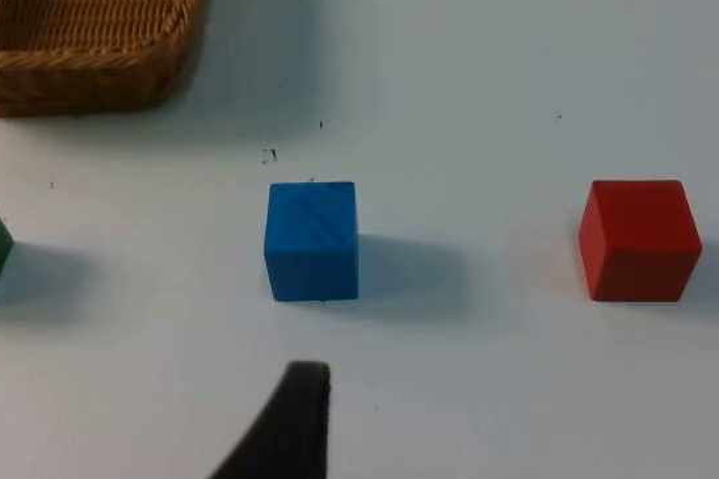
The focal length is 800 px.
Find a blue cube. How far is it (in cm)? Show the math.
Pixel: (312, 239)
Edge pixels: (310, 183), (310, 301)
Apparent size = 301 - 183 = 118 px
Physical size ≈ 6.8 cm
Depth = focal length · physical size / apparent size = 800 · 6.8 / 118 = 46.1 cm
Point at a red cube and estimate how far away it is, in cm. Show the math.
Pixel: (639, 239)
Edge pixels: (640, 180), (640, 301)
Apparent size = 301 - 180 = 121 px
Physical size ≈ 6.8 cm
Depth = focal length · physical size / apparent size = 800 · 6.8 / 121 = 45.0 cm
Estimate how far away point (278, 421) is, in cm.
9.4
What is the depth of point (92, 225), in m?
0.507
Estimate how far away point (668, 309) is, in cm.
45.2
